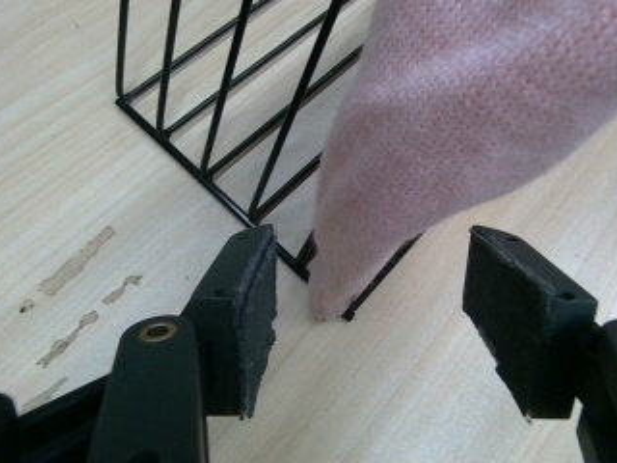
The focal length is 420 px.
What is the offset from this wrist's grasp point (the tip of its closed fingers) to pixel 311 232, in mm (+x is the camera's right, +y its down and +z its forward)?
(-16, -7, 71)

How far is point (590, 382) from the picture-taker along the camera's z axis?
6.6 centimetres

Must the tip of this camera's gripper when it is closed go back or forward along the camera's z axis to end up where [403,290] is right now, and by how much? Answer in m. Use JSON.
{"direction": "forward", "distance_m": 0.082}

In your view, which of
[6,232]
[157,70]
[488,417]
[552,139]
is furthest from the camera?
[157,70]

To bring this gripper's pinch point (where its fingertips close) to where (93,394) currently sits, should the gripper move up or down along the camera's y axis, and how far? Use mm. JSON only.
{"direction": "down", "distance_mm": 18}

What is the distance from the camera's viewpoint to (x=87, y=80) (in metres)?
0.228

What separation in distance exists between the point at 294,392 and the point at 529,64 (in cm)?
15.4

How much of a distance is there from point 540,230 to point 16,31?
11.83 inches

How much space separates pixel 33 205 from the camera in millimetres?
203

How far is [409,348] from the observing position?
18.6 cm

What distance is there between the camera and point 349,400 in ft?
0.585

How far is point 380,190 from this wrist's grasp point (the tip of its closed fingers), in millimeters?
26

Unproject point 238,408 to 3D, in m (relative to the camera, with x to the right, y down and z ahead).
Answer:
(-0.013, 0.032, 0.078)

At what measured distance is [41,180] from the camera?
0.207m

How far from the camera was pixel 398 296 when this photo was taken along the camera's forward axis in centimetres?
19.4

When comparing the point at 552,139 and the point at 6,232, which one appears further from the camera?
the point at 6,232

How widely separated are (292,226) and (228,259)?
11.4 centimetres

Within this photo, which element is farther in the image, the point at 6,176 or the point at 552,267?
the point at 6,176

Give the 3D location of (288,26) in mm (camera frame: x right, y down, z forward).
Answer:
(-11, -121, 247)

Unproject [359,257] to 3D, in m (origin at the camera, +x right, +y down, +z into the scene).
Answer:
(0.015, 0.007, 0.117)

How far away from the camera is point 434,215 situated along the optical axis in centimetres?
9.3

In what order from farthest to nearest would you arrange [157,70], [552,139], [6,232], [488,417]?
[157,70] > [6,232] > [488,417] > [552,139]

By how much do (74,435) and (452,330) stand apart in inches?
6.37

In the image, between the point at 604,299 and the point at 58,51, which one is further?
the point at 58,51

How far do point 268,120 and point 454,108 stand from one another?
15.6 cm

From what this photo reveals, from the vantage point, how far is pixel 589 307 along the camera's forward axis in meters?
0.068

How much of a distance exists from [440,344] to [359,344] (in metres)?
0.037
